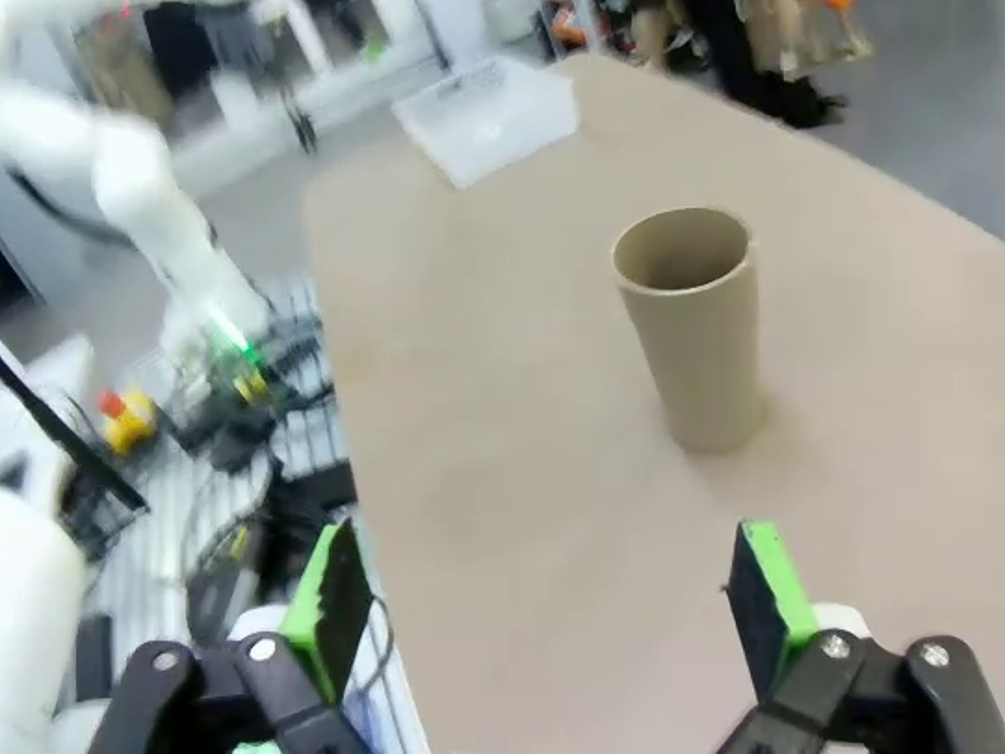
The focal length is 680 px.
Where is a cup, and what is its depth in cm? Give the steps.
Pixel: (691, 329)
Edge pixels: (639, 339), (759, 322)
Size in pixels = √((759 − 639)² + (339 − 322)²) = 121 px
Real size ≈ 7.3 cm
Distance = focal length × real size ÷ size in pixels = 680 × 7.3 ÷ 121 = 41.0 cm
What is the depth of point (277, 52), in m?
3.54
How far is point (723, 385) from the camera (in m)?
0.41
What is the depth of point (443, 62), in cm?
391.4
